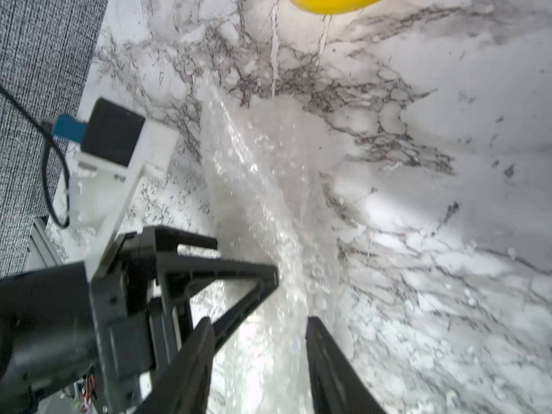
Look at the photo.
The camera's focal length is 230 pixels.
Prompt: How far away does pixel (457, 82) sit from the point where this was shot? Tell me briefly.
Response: 17.1 centimeters from the camera.

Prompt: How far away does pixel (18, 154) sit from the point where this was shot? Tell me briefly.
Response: 41.0 centimeters from the camera.

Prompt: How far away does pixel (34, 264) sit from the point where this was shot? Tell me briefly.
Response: 47.1 centimeters from the camera.

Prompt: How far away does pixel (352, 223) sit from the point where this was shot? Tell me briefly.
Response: 19.6 centimeters from the camera.

